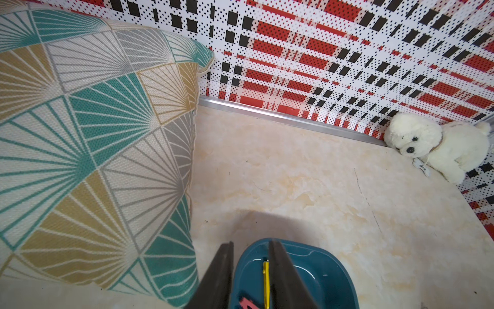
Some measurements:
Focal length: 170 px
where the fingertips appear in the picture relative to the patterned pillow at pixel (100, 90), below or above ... below
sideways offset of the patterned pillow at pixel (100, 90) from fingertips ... left 15.1 centimeters
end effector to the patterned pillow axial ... 12.2 centimeters
